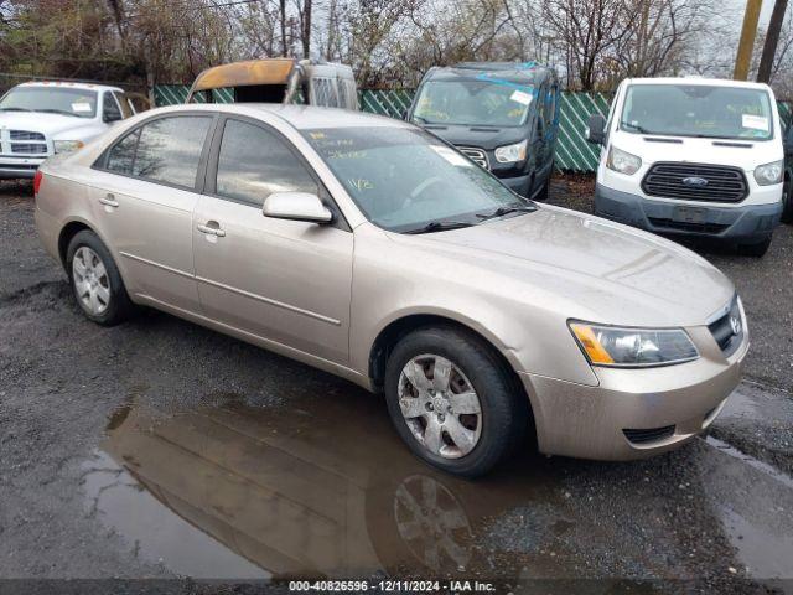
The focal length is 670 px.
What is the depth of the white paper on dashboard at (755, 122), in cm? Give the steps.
Edges: (741, 120), (769, 124)
Real size ≈ 31.5 cm
Size in pixels = sqrt((769 - 741)^2 + (124 - 120)^2) = 28 px
Depth = focal length * real size / size in pixels = 670 * 31.5 / 28 = 753.8 cm
